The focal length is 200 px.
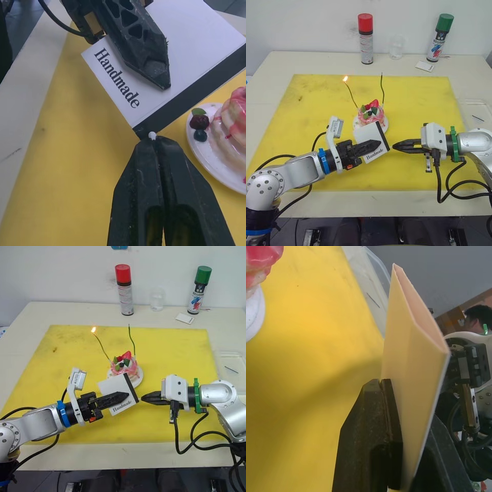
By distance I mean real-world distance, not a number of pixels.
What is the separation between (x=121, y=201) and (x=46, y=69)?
23.6cm

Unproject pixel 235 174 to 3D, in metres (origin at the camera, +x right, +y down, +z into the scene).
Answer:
(0.107, 0.049, 0.181)

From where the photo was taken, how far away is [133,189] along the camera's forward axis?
6.5cm

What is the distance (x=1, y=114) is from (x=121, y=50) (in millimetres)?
149

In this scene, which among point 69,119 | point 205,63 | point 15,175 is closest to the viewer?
point 205,63

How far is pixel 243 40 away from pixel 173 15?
4.6cm

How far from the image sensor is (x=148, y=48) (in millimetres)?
117

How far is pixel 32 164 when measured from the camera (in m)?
0.17

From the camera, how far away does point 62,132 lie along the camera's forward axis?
0.19 metres

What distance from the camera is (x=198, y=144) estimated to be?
0.20 metres

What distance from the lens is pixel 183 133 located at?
0.22 meters

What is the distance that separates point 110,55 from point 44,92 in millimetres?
129

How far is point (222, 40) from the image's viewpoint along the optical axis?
0.371ft

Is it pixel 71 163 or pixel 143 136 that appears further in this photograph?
pixel 71 163

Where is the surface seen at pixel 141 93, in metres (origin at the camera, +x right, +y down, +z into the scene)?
(0.011, -0.018, 0.120)

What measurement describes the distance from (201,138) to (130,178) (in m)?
0.15

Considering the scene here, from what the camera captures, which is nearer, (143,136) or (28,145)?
(143,136)

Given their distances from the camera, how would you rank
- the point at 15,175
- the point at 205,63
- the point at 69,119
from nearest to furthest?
the point at 205,63
the point at 15,175
the point at 69,119

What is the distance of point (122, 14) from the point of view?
12.1 cm

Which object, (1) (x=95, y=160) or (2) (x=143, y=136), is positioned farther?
(1) (x=95, y=160)

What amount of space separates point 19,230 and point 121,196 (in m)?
0.12

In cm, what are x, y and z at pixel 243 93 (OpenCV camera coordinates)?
(11.4, -2.8, 17.8)

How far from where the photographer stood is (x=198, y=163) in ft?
0.65
